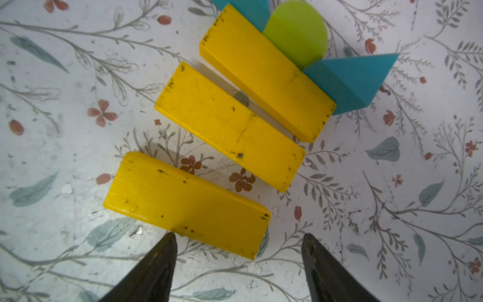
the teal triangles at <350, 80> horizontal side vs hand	Right.
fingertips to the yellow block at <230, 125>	0.06 meters.
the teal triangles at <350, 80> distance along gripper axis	0.04 meters.
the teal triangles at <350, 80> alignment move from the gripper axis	Right by 0.06 meters and up by 0.08 meters.
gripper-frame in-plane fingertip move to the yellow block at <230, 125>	Left by 0.01 meters and up by 0.05 meters.
